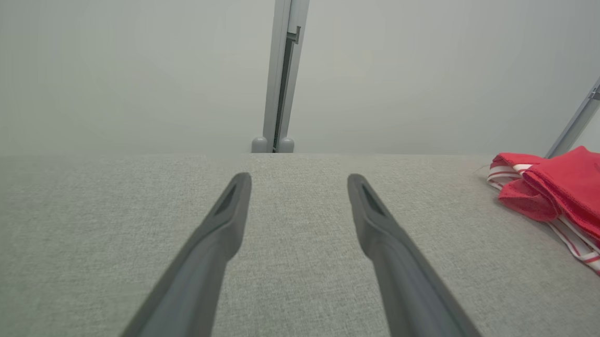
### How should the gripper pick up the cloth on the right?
Pinch a raised fold gently

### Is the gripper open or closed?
The gripper is open.

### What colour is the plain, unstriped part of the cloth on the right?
Red

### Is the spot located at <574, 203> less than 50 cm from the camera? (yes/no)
Yes.

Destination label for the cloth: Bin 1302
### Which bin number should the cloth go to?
Bin 1302

